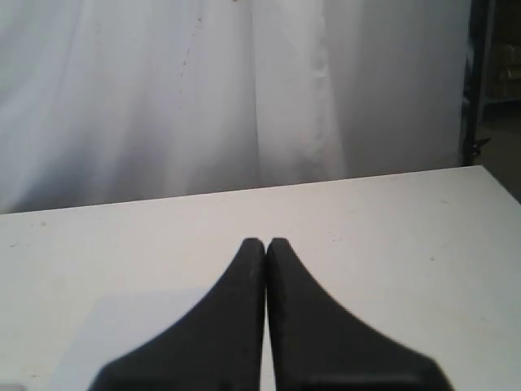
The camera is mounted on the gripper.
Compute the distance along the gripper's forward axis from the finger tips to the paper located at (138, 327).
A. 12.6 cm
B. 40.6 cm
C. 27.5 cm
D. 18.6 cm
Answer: C. 27.5 cm
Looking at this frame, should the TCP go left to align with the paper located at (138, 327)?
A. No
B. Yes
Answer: B. Yes
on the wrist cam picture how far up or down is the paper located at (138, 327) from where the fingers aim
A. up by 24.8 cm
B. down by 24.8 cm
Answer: B. down by 24.8 cm
